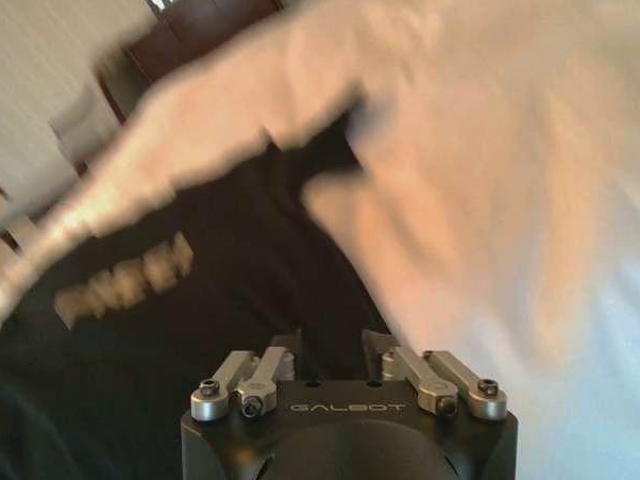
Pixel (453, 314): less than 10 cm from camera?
No
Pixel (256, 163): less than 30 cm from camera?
No
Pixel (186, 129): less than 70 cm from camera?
No
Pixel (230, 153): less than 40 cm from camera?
No
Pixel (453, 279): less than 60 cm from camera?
Yes
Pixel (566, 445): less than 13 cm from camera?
No
